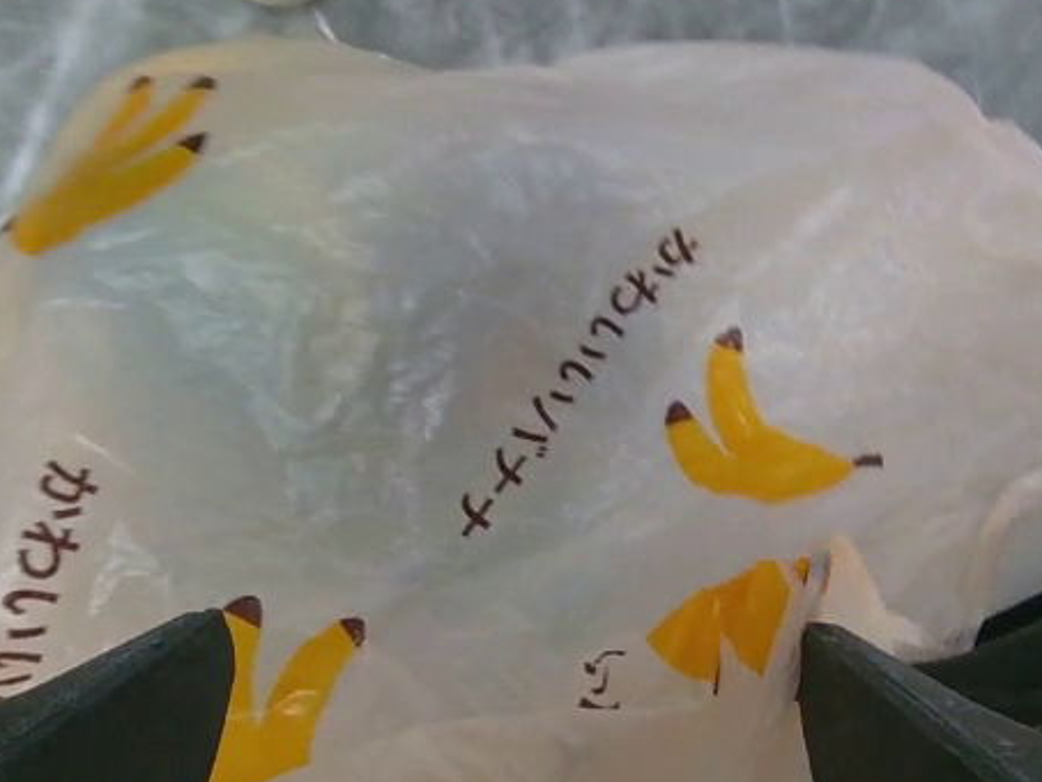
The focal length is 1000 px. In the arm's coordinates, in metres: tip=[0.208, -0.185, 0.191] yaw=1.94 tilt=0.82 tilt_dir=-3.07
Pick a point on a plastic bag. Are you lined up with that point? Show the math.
Plastic bag: pixel (449, 366)
Spot straight below the gripper: (425, 567)
Offset right in the picture ≈ 0.005 m
Offset up in the picture ≈ 0.043 m
Picture right, in the arm's axes = (cos(yaw), sin(yaw)) = (cos(1.94), sin(1.94)) = (-0.361, 0.933)
Picture up, in the arm's axes = (-sin(yaw), cos(yaw)) = (-0.933, -0.361)
Move = offset right × picture right + offset up × picture up = 0.005 × (-0.361, 0.933) + 0.043 × (-0.933, -0.361) = (-0.042, -0.011) m
Goal = tip + move = (0.208, -0.185) + (-0.042, -0.011) = (0.166, -0.196) m
Length of the move = √((-0.042)² + (-0.011)²) = 0.043 m
Lined up (within 0.02 m)? 0.043 ≥ 0.02, so no
